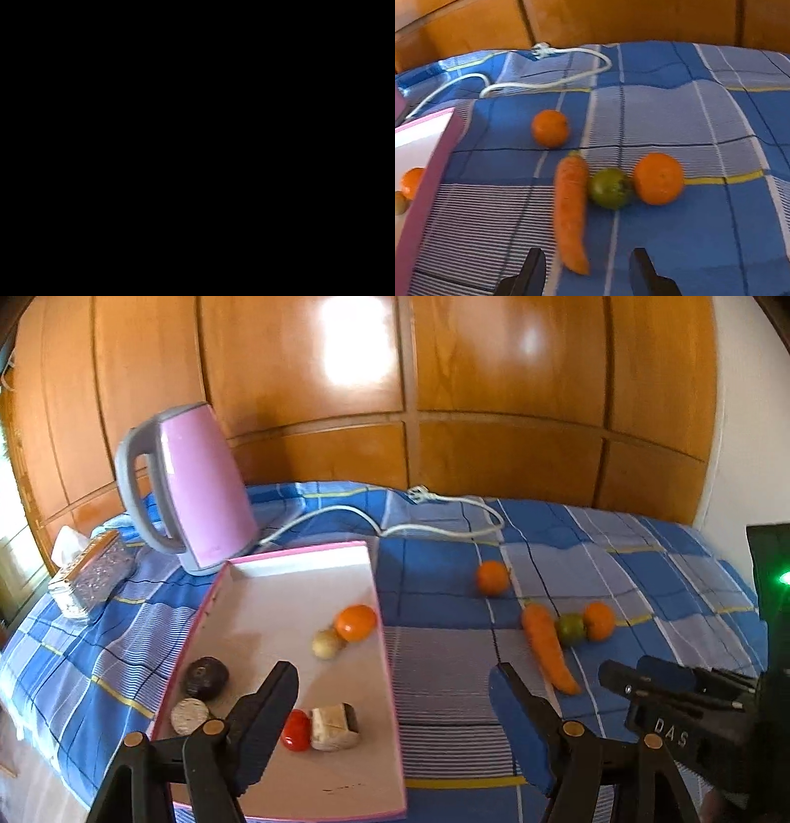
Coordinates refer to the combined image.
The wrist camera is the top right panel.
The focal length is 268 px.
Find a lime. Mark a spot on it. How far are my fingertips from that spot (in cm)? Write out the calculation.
Where the fingertips would meet: at (588, 257), depth ≈ 12.9 cm
Lime: at (610, 188), depth ≈ 19.3 cm
Ahead = object depth - fingertip depth = 19.3 - 12.9 = 6.4 cm
Right of the fingertips ≈ 1.6 cm
Down from the fingertips ≈ -3.3 cm
Distance = √(ahead² + right² + down²) = √(6.4² + 1.6² + (-3.3)²) = 7.4 cm
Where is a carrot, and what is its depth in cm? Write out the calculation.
Location: (571, 209)
Edges: (553, 214), (586, 214)
Span in pixels = 586 - 553 = 33 px
Real span ≈ 2.4 cm
Distance from the camera = focal length × real span / span in pixels = 268 × 2.4 / 33 = 19.5 cm
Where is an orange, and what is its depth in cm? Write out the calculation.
Location: (657, 178)
Edges: (632, 179), (685, 179)
Span in pixels = 685 - 632 = 53 px
Real span ≈ 4.0 cm
Distance from the camera = focal length × real span / span in pixels = 268 × 4.0 / 53 = 20.2 cm
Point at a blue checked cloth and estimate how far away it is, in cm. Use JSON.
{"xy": [744, 227], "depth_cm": 17.3}
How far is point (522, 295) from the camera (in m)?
0.083
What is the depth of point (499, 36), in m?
0.442
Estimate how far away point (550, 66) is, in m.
0.382
